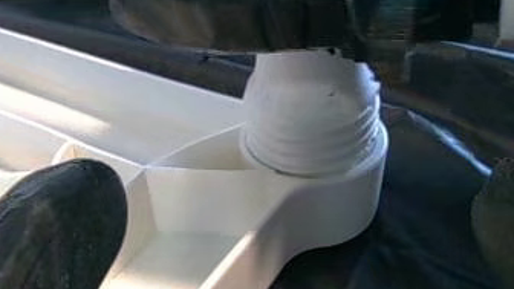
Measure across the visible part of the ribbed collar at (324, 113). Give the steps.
Real size ≈ 4.7 cm
Edge pixels: (244, 118), (378, 111)
Size in pixels = √((378 − 244)² + (118 − 111)²) = 134 px
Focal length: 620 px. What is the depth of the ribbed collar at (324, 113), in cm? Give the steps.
Depth = focal length × real size / size in pixels = 620 × 4.7 / 134 = 21.7 cm
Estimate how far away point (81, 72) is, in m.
0.29
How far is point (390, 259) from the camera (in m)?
0.21
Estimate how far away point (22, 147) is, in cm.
25.1
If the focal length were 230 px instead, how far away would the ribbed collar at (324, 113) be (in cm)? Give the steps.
Depth = focal length × real size / size in pixels = 230 × 4.7 / 134 = 8.1 cm
